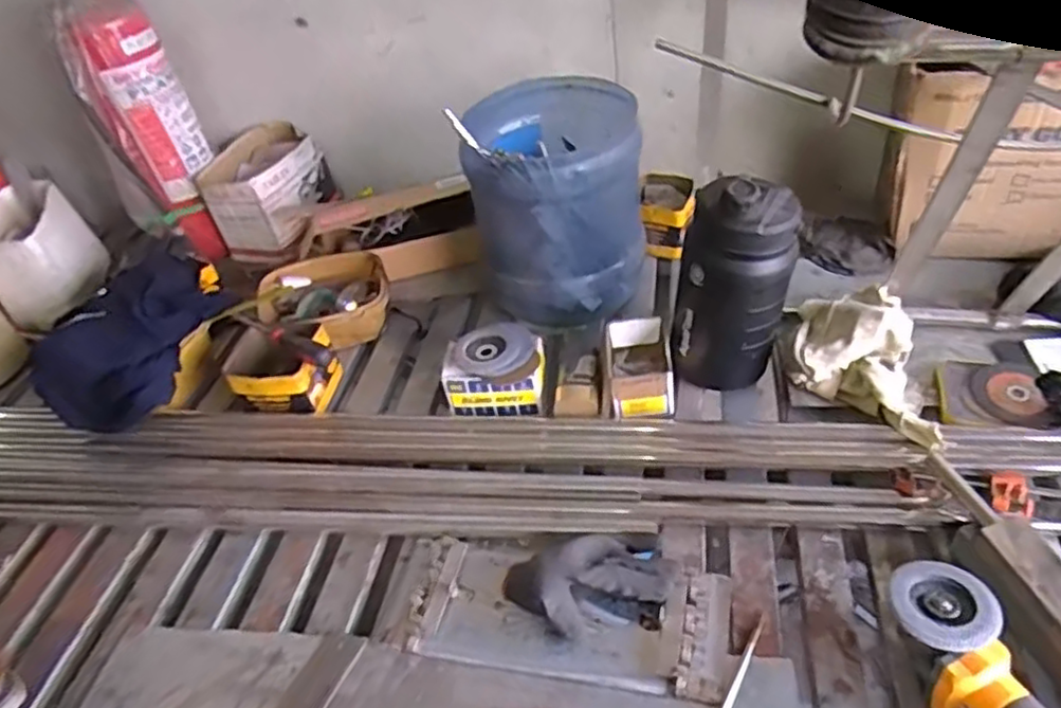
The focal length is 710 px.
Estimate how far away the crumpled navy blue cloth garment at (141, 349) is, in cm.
102.3
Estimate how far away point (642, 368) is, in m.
0.936
